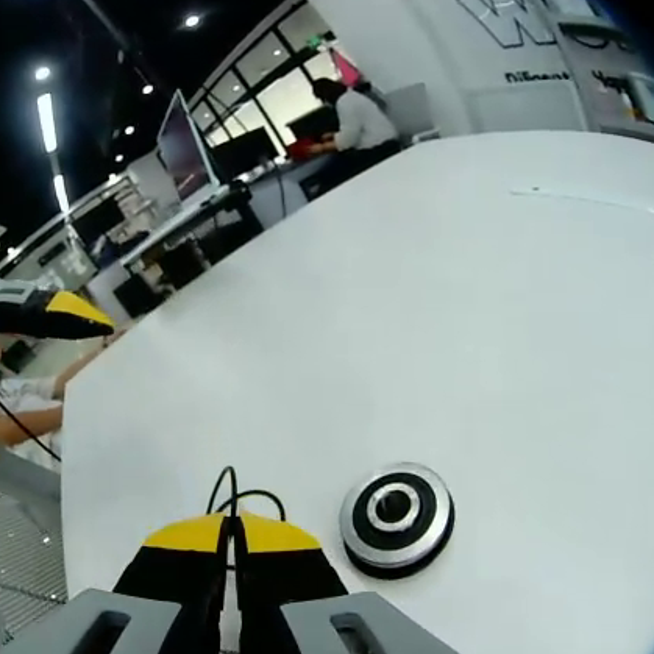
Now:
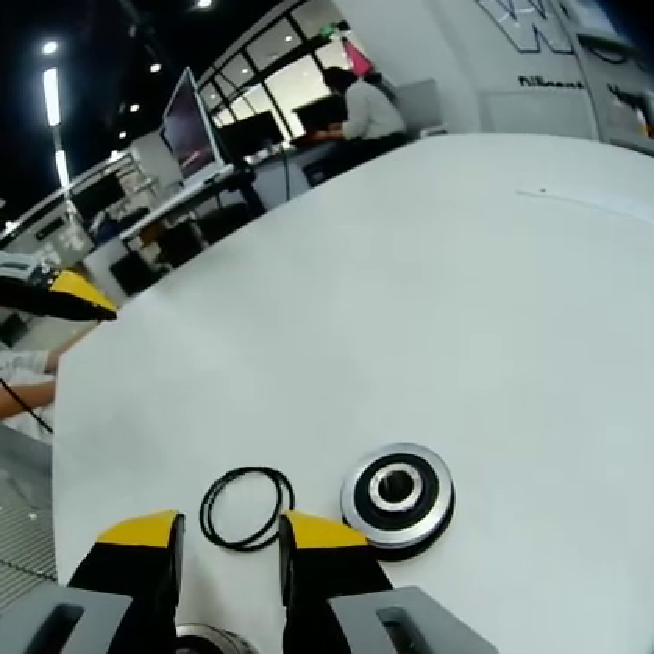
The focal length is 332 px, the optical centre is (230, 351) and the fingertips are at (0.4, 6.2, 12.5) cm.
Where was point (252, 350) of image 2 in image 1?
[252, 371]
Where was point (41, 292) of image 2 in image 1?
[38, 313]
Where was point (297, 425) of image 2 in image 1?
[297, 446]
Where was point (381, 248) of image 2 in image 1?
[375, 262]
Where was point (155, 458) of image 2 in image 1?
[161, 481]
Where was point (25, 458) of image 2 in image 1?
[34, 484]
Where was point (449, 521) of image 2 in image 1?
[448, 540]
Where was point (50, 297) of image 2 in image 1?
[48, 318]
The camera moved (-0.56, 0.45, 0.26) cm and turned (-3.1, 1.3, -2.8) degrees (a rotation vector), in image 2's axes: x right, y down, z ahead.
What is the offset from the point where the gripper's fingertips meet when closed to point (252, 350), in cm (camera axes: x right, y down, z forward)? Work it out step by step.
Match in image 1: (252, 371)
Lens distortion: small
Corrected for the turn = (252, 371) rotated by (3.1, -1.3, 2.8) degrees = (244, 354)
Shift in x = 244 − 252 = -8 px, too small to triangulate
Estimated depth ≈ 24.9 cm
Right of the camera = (x − centre x) × depth / focal length = (252 − 230) × 24.9 / 332 = 1.6 cm
Down from the camera = (y − centre y) × depth / focal length = (350 − 351) × 24.9 / 332 = -0.1 cm
Offset = (right, down, depth) − fingertips = (1.6, -0.1, 24.9) − (0.4, 6.2, 12.5) = (1.2, -6.3, 12.4) cm
Between the fingers? no
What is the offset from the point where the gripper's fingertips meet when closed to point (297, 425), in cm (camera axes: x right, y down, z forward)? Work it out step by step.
Match in image 1: (297, 446)
Lens distortion: too large to triangulate
Estimated depth ≈ 17.2 cm
Right of the camera = (x − centre x) × depth / focal length = (297 − 230) × 17.2 / 332 = 3.5 cm
Down from the camera = (y − centre y) × depth / focal length = (425 − 351) × 17.2 / 332 = 3.8 cm
Offset = (right, down, depth) − fingertips = (3.5, 3.8, 17.2) − (0.4, 6.2, 12.5) = (3.1, -2.4, 4.7) cm
Between the fingers? no
